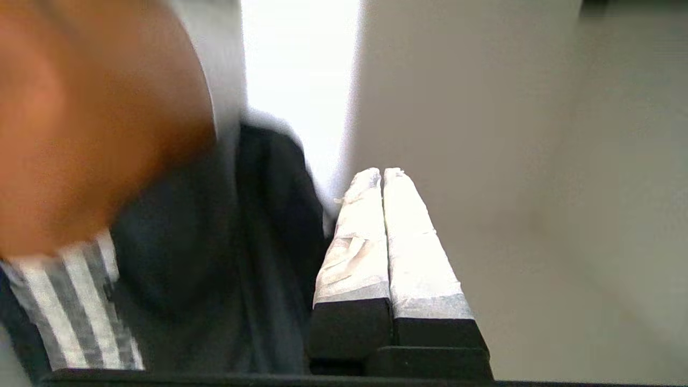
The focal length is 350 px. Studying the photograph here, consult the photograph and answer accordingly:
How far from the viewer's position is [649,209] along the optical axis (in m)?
0.542

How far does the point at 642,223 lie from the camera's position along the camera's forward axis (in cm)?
54.8

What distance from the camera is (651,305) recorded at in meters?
0.545

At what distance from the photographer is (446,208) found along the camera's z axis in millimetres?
698

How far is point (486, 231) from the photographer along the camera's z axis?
2.465 ft

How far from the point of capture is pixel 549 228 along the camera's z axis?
29.87 inches

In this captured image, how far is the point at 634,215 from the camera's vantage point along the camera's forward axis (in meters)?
0.559

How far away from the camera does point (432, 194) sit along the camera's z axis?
2.189 feet

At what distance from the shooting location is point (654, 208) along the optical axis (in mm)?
535
